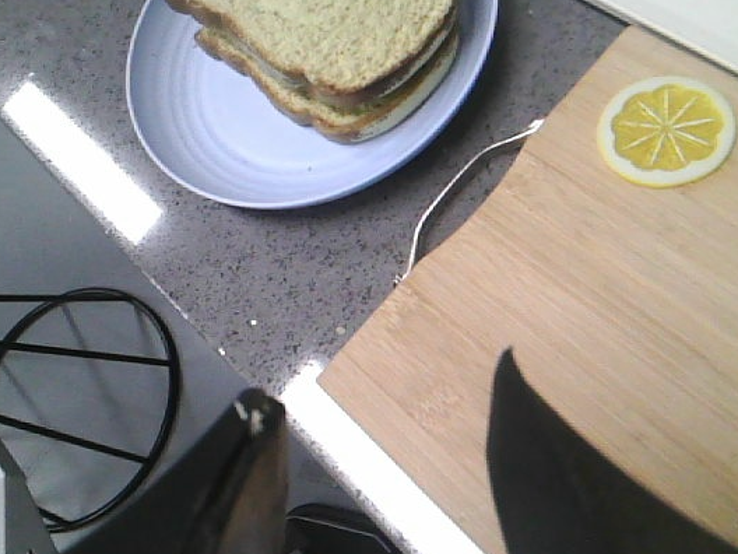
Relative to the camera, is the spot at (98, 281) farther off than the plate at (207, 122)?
yes

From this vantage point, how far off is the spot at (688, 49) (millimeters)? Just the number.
335

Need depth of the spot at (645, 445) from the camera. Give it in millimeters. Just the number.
283

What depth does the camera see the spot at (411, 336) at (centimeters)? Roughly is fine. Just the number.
32

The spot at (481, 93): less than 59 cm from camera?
yes

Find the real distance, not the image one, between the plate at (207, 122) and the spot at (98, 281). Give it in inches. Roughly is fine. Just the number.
48

